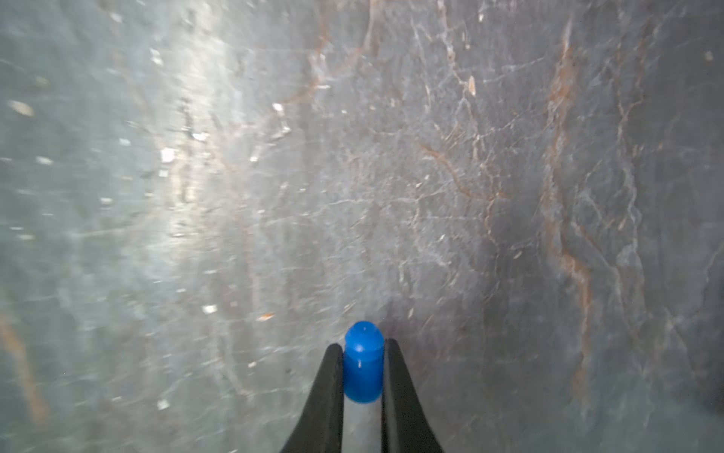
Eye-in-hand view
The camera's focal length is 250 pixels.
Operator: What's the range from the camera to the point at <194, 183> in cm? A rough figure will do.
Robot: 11
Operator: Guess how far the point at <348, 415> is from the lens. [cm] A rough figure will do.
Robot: 13
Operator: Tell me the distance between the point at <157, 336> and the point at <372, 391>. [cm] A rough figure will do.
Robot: 10
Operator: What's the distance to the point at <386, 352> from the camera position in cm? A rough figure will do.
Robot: 9
